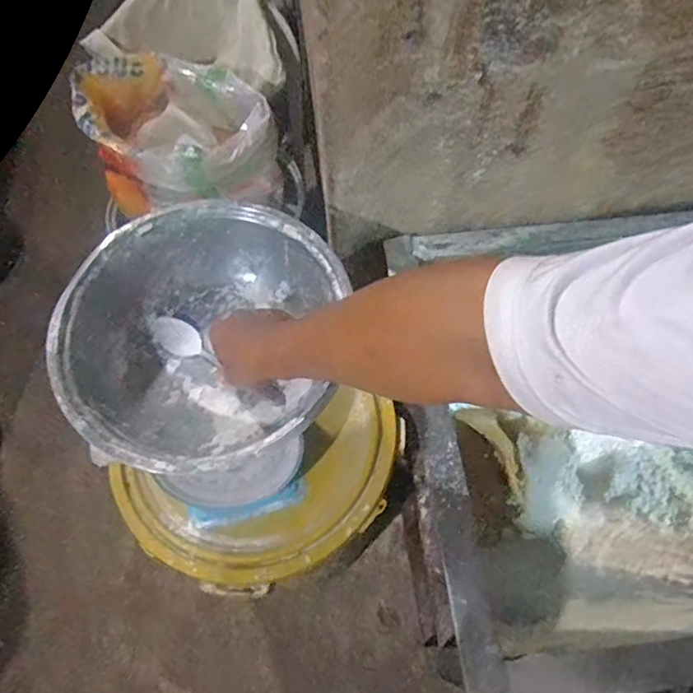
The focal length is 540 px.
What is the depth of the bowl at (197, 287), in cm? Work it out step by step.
Opposite edges: (61, 293), (350, 293)
True size: about 31.2 cm
Size in the image = 350 - 61 = 289 px
Depth = focal length * true size / size in the image = 540 * 31.2 / 289 = 58.3 cm
